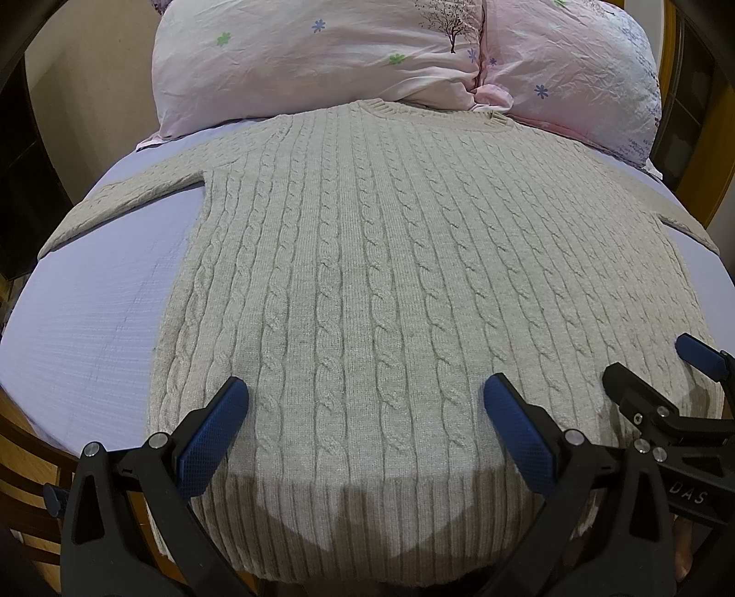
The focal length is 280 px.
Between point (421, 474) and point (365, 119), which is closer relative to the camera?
point (421, 474)

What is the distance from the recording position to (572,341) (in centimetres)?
12.9

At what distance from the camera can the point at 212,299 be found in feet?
0.485

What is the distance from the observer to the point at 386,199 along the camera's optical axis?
20.1cm

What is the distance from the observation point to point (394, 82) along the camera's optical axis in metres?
0.328

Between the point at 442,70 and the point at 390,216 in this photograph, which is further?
the point at 442,70

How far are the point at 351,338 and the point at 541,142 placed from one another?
402 millimetres

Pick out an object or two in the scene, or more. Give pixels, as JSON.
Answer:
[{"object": "bed", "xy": [92, 294]}, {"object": "pillows", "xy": [322, 55]}]

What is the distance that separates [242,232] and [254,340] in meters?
0.089

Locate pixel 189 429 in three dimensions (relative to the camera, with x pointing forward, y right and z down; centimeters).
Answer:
(7.4, -5.8, 4.2)

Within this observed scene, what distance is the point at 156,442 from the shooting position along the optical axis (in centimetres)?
6.2

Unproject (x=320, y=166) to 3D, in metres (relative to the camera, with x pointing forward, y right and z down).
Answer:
(0.234, -0.041, -0.123)

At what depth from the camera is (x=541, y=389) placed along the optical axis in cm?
11.6

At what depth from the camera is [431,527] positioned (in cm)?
8.5

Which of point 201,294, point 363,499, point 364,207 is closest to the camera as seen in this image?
point 363,499

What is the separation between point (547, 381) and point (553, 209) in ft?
0.553

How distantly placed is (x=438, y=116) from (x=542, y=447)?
0.398 meters

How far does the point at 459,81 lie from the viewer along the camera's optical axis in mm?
321
